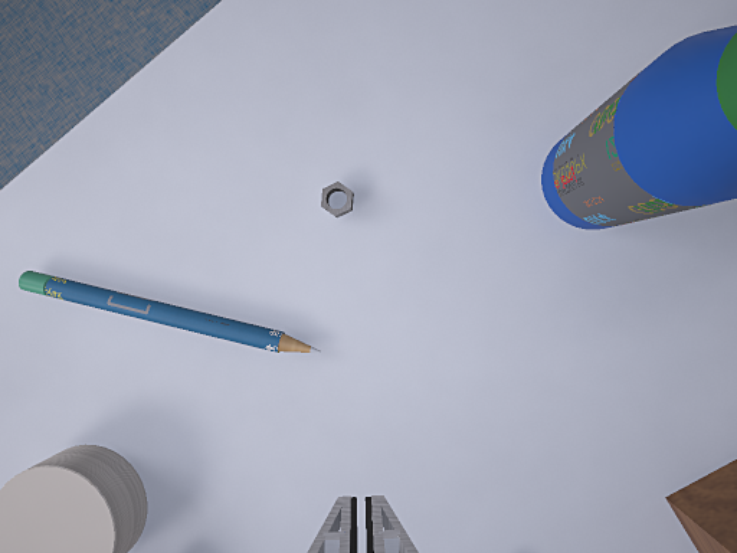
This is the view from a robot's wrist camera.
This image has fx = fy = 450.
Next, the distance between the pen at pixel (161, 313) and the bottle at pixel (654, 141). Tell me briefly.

roughly 186 mm

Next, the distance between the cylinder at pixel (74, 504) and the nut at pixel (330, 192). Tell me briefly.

roughly 165 mm

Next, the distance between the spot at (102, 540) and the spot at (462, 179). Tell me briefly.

roughly 209 mm

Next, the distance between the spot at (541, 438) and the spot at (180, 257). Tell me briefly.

roughly 177 mm

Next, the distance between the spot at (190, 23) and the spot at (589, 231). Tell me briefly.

roughly 1119 mm

